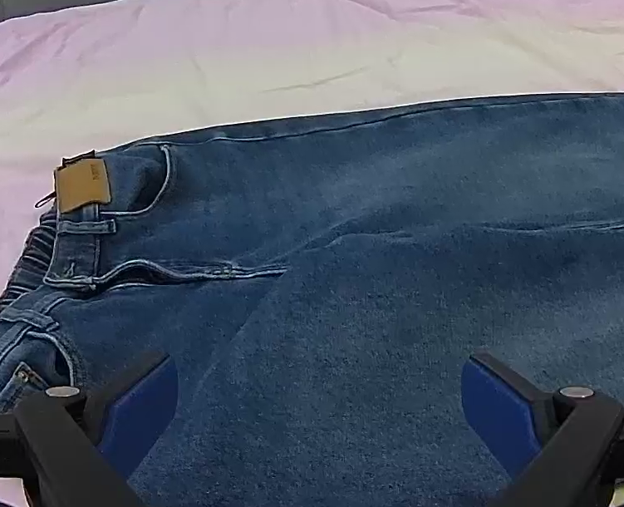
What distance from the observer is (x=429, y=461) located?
0.330m

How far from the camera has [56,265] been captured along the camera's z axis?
0.493m

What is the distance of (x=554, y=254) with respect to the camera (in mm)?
437

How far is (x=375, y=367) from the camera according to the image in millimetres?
376

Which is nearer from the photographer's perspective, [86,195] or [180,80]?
[86,195]

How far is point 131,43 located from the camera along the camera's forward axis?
863 mm

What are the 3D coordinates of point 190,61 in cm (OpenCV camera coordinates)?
(-17.0, -26.4, 80.1)

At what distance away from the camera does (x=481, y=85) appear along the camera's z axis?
674 mm

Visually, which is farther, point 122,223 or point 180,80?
point 180,80

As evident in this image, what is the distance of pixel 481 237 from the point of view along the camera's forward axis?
44.8cm

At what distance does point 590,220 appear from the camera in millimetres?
486

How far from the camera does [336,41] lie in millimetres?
801

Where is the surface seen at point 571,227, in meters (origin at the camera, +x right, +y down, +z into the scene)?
(0.218, -0.020, 0.479)

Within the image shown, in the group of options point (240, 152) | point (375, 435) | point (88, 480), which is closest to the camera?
point (88, 480)

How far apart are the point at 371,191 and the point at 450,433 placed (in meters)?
0.265

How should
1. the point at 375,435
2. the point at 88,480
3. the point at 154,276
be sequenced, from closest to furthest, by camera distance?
1. the point at 88,480
2. the point at 375,435
3. the point at 154,276

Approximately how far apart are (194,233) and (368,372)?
0.755 ft

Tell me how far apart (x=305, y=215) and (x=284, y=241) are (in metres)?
0.036

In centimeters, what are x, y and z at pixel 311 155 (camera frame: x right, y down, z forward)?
(-0.1, -9.7, 59.9)

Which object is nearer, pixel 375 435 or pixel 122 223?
pixel 375 435

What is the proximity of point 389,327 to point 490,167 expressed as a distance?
23.9cm

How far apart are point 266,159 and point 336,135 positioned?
0.078 meters

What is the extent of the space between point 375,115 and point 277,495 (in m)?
0.434
